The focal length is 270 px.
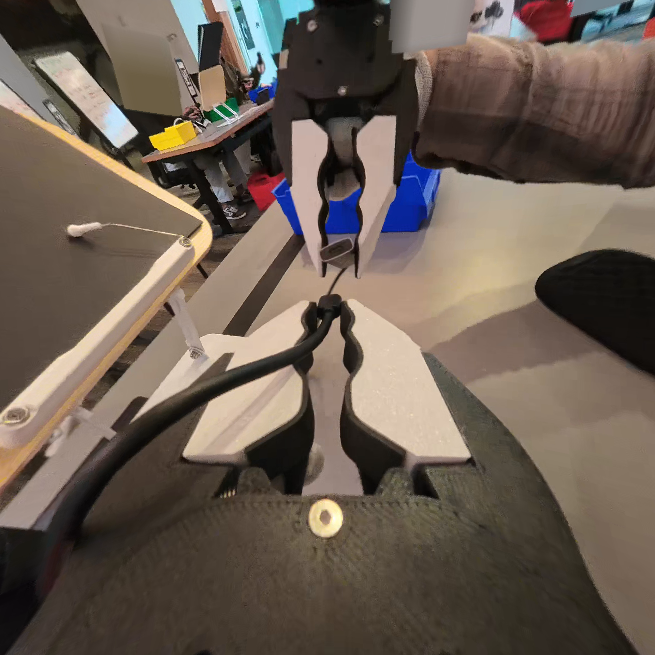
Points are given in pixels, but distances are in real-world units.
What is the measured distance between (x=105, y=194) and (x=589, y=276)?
543 millimetres

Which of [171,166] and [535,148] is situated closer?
[535,148]

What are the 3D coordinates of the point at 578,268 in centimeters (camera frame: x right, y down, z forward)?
(30.3, -7.1, 33.2)

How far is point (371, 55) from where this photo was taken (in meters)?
0.167

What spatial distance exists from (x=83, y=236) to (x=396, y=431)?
32.5 centimetres

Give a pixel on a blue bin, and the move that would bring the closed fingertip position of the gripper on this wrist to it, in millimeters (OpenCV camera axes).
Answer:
[407, 209], offset (138, -193, 331)

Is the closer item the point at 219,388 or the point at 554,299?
the point at 219,388

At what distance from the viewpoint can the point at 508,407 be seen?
268 mm

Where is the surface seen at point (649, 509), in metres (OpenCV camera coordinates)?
(0.232, 0.131, 0.199)

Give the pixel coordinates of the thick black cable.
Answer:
[219, 382]

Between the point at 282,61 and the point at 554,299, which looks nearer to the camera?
the point at 554,299

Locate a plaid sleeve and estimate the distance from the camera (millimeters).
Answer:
(531, 113), 231 millimeters

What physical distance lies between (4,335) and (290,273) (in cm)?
37.9

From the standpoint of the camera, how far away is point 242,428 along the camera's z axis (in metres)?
0.069

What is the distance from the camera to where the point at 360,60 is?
0.551 feet

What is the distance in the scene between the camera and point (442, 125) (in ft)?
0.812

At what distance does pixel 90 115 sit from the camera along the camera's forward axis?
1.151 meters

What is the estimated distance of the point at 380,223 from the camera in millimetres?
188

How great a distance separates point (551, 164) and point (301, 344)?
31.8 centimetres

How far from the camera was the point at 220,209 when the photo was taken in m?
2.433
